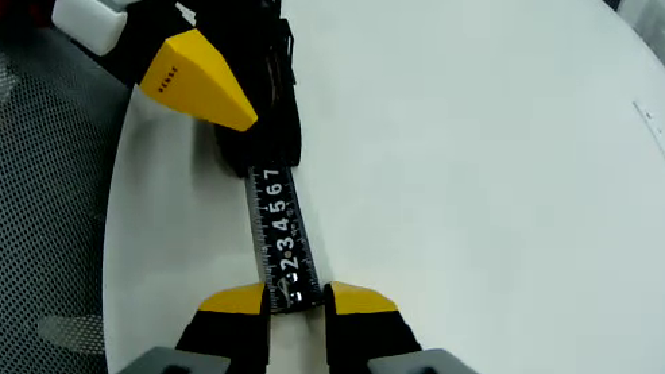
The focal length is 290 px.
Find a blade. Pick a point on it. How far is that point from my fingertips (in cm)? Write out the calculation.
Where the fingertips would meet: at (308, 281), depth ≈ 12.5 cm
Blade: at (279, 223), depth ≈ 13.5 cm
Ahead = object depth − fingertip depth = 13.5 − 12.5 = 1.0 cm
Right of the fingertips ≈ -1.4 cm
Down from the fingertips ≈ -2.7 cm
Distance = √(ahead² + right² + down²) = √(1.0² + (-1.4)² + (-2.7)²) = 3.2 cm
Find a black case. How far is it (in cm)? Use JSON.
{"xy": [270, 105], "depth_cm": 13.5}
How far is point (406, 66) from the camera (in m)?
0.211
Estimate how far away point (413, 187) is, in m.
0.152
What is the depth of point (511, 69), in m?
0.204
